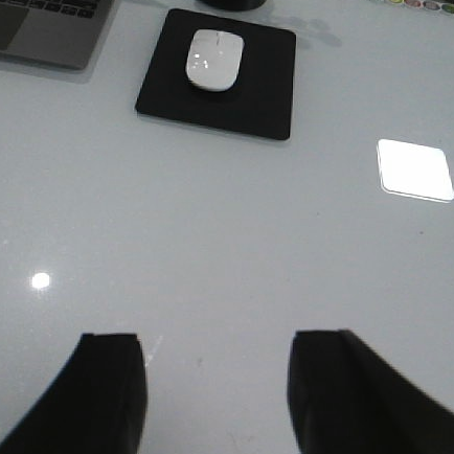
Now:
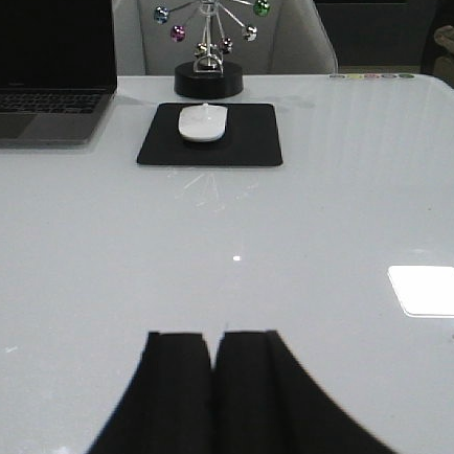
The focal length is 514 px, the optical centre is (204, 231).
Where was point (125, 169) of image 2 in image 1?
[122, 117]
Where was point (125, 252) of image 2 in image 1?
[114, 245]
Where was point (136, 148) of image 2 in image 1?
[136, 85]
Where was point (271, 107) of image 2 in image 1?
[293, 37]
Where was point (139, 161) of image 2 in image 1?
[138, 108]
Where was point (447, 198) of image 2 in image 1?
[445, 214]
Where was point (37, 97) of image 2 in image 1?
out of view
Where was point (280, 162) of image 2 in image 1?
[287, 136]
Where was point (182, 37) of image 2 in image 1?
out of view
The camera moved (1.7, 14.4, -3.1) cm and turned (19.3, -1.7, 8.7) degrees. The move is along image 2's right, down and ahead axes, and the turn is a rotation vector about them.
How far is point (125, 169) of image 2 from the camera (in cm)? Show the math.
Same point in image 1: (122, 117)
Lens distortion: small
With the camera's turn undone = (122, 117) rotated by (-19.3, 1.7, -8.7) degrees = (136, 304)
Shift in y = 304 − 169 = 135 px
Pixels from centre = 304 − 231 = 73 px
Depth = (focal length × move down − pixels from centre × move ahead) ÷ shift = (514 × 14.4 − 73 × (-3.1)) ÷ 135 = (7401.6 − (-226.3)) ÷ 135 = 7627.9 ÷ 135 = 56.5 cm
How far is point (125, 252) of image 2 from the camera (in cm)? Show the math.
Same point in image 1: (114, 245)
Lens distortion: small
With the camera's turn undone = (114, 245) rotated by (-19.3, 1.7, -8.7) degrees = (141, 439)
Shift in y = 439 − 252 = 187 px
Pixels from centre = 439 − 231 = 208 px
Depth = (focal length × move down − pixels from centre × move ahead) ÷ shift = (514 × 14.4 − 208 × (-3.1)) ÷ 187 = (7401.6 − (-644.8)) ÷ 187 = 8046.4 ÷ 187 = 43.0 cm
